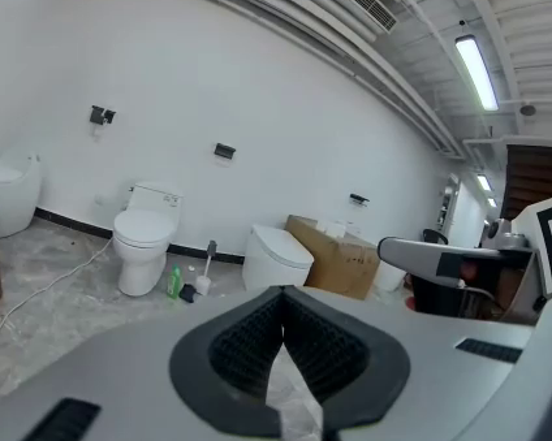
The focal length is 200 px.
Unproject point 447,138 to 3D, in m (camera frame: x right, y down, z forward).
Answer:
(2.984, -1.322, 2.571)

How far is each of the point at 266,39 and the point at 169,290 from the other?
2.399m

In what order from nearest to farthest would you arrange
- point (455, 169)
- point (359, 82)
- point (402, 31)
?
point (402, 31), point (359, 82), point (455, 169)

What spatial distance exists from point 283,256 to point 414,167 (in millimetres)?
3035

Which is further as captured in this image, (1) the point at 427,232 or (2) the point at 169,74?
(1) the point at 427,232

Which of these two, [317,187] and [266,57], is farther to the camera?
[317,187]

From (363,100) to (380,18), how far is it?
3.588 feet

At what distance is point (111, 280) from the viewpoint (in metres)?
1.089

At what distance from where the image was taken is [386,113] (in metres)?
2.343

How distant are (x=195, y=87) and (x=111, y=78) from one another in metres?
0.775

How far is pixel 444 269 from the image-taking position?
13.0cm

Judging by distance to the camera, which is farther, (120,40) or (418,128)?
(418,128)

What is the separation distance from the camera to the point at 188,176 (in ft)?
5.446

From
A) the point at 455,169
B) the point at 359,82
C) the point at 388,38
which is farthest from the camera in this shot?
the point at 455,169

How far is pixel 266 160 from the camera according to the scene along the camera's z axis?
1.890m

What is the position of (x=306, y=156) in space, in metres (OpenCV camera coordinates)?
(0.334, -0.688, 2.045)

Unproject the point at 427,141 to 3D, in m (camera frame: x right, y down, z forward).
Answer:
(2.827, -1.388, 2.914)

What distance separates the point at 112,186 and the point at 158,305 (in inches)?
43.71

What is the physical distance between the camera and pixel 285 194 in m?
2.076

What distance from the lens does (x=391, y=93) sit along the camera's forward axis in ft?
6.970

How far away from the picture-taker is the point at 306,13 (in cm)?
123.3

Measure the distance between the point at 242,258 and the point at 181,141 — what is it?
1300mm

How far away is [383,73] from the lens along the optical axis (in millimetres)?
1740
